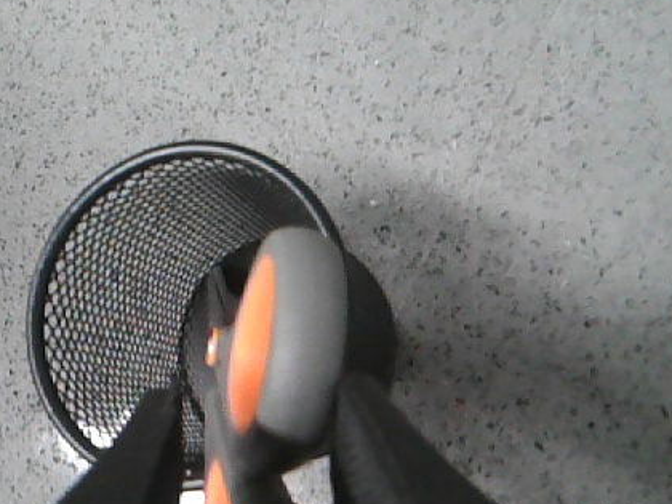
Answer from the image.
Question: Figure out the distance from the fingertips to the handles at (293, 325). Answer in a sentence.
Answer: The distance separating the handles at (293, 325) from the fingertips is 2.6 centimetres.

